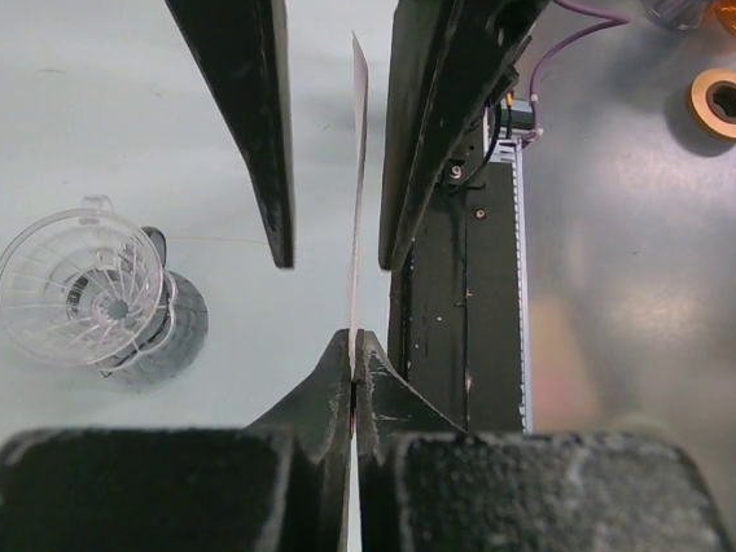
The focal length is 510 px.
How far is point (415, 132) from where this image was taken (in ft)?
0.38

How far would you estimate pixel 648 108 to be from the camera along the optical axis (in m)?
0.65

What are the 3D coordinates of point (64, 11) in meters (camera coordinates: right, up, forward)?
(-0.355, 0.310, 0.584)

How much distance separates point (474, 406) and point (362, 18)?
48.6cm

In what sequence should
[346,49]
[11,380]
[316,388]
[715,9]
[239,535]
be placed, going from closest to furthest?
[239,535]
[316,388]
[11,380]
[346,49]
[715,9]

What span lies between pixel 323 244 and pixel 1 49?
424 mm

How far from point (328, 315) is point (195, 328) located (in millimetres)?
132

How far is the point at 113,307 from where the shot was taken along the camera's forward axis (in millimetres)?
397

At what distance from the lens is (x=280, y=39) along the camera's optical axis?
10.6cm

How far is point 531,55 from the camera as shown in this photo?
65.1 centimetres

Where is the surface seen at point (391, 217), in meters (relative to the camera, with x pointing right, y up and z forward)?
(0.006, 0.016, 0.137)

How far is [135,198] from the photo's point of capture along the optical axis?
528mm

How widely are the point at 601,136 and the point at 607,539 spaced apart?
686 millimetres

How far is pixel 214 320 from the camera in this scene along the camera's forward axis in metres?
0.50

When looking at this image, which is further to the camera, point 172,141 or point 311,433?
point 172,141

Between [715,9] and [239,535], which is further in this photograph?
[715,9]

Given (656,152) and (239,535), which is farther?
(656,152)

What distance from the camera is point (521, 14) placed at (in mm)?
95

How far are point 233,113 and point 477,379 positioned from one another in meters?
0.45

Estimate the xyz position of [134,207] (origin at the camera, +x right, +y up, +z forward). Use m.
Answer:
(-0.245, 0.071, 0.525)

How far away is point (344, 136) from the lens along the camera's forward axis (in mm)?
583

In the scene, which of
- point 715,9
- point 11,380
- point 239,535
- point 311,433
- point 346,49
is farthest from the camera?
point 715,9

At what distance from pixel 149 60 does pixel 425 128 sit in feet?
1.90
